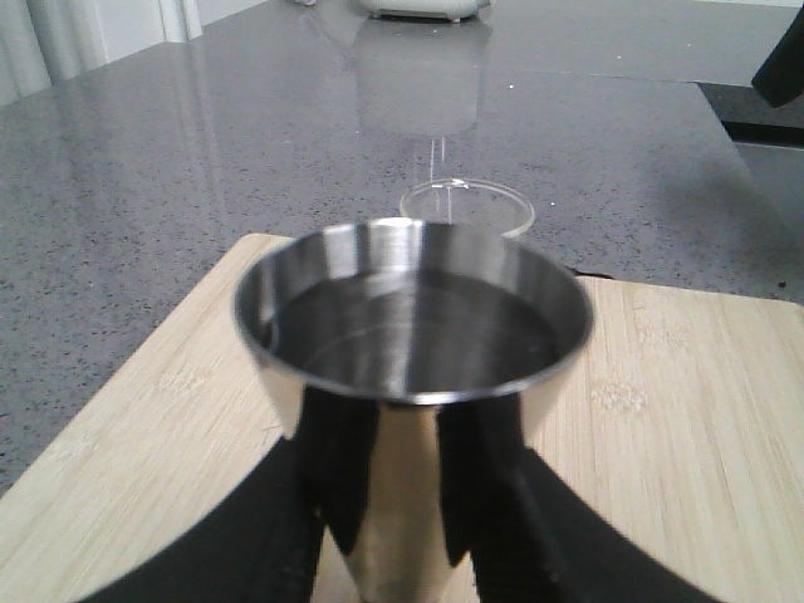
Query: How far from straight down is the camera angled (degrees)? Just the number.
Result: 55
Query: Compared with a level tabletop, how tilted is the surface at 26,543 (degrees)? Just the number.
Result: 1
